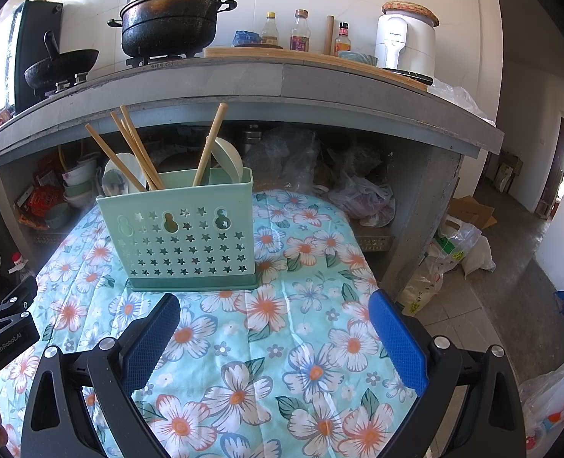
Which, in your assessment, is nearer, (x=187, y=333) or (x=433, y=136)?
(x=187, y=333)

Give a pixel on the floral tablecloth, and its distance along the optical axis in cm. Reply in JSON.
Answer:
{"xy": [275, 321], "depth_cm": 25.9}

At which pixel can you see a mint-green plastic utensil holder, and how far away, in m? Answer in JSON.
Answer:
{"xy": [176, 232], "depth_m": 0.241}

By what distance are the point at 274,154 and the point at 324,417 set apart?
1.906 feet

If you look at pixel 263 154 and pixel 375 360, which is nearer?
pixel 375 360

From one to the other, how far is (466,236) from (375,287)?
22.91 inches

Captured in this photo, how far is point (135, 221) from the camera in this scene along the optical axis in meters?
0.224

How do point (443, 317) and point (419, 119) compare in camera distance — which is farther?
point (443, 317)

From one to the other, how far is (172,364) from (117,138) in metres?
1.037

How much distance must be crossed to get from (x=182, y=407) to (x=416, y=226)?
0.675 m

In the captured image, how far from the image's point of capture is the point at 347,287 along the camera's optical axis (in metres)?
0.317

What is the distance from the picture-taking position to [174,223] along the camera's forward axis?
234 mm

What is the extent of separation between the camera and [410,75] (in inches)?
14.84

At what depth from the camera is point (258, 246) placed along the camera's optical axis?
1.182 ft

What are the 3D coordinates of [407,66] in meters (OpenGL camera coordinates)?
(0.407, 0.520, -0.536)

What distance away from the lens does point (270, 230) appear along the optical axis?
395mm

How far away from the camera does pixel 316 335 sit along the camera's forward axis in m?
0.251

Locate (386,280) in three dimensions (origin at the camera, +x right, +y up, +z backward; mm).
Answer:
(352, -172, -719)

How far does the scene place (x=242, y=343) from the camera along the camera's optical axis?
23.0 cm
